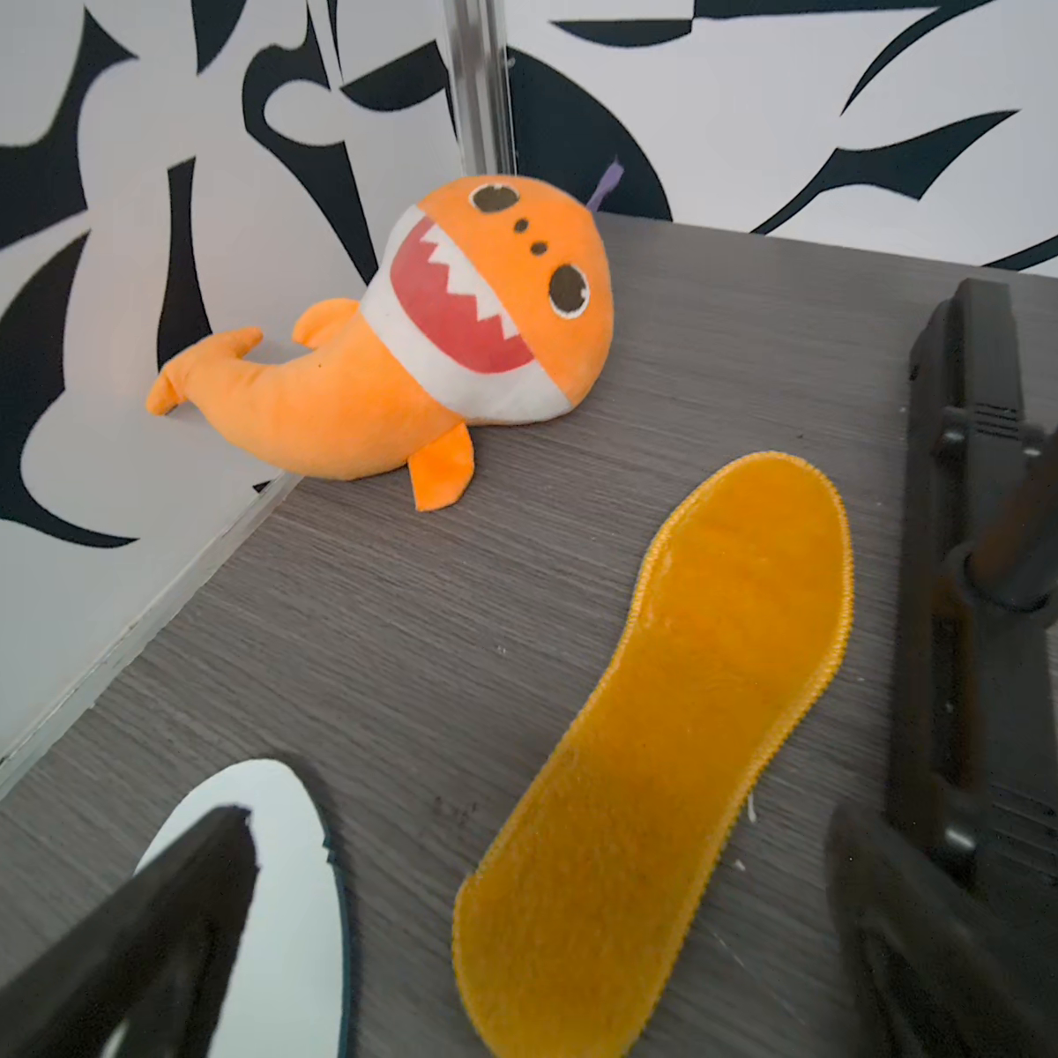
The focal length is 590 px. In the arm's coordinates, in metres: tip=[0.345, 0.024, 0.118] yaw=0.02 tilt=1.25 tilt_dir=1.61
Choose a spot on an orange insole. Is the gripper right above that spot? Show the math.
Orange insole: at (668, 733)
Going straight down, the gripper lands at: (544, 966)
Offset right in the picture ≈ 0.043 m
Offset up in the picture ≈ 0.059 m
Picture right, in the arm's axes = (cos(yaw), sin(yaw)) = (cos(0.02), sin(0.02)) = (1.000, 0.020)
Picture up, in the arm's axes = (-sin(yaw), cos(yaw)) = (-0.020, 1.000)
Move = offset right * picture right + offset up * picture up = 0.043 * (1.000, 0.020) + 0.059 * (-0.020, 1.000) = (0.042, 0.060) m
Target = tip + move = (0.345, 0.024) + (0.042, 0.060) = (0.387, 0.084) m
Length of the move = sqrt(0.042^2 + 0.060^2) = 0.073 m
Lined up (within 0.02 m)? 0.073 >= 0.02, so no
